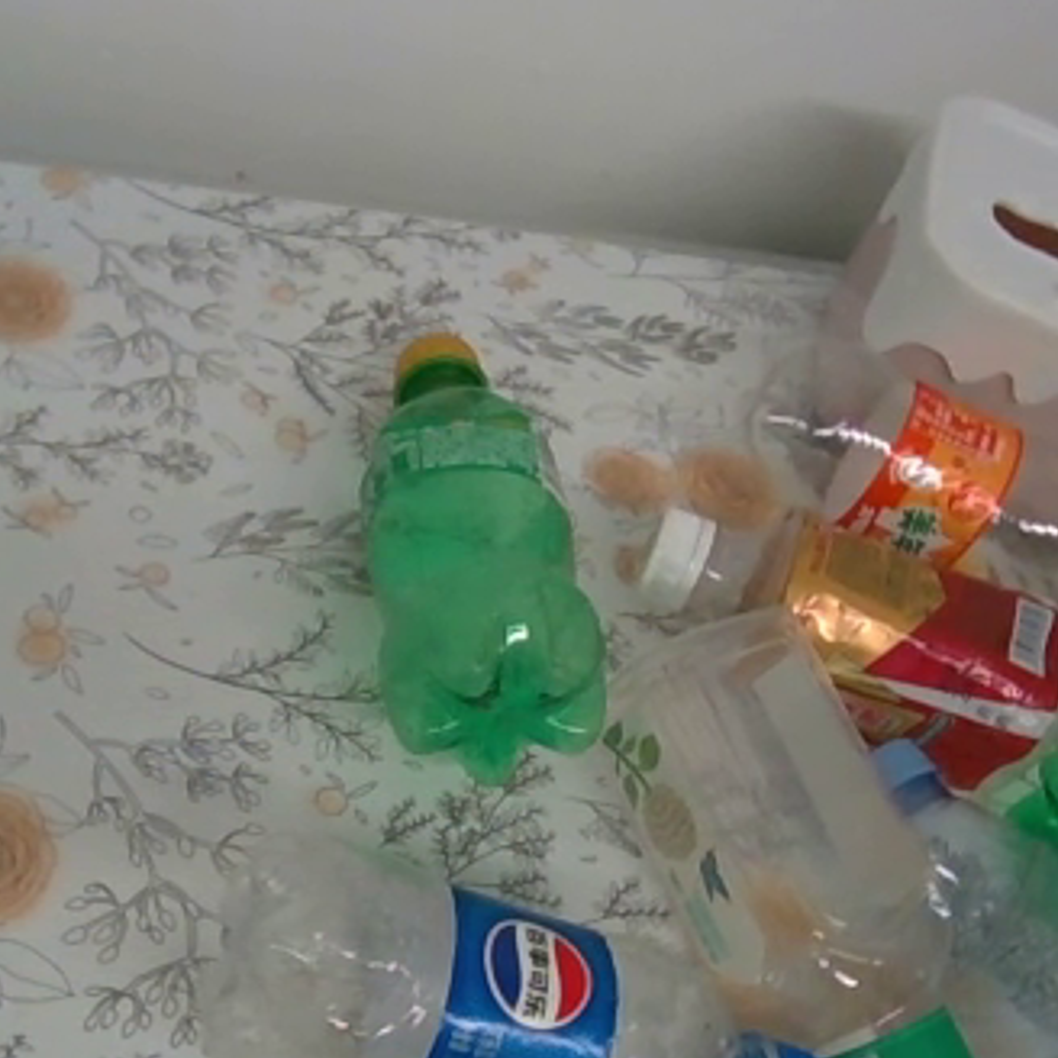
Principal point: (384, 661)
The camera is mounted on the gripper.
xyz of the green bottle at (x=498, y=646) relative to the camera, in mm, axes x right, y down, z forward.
(29, -4, 328)

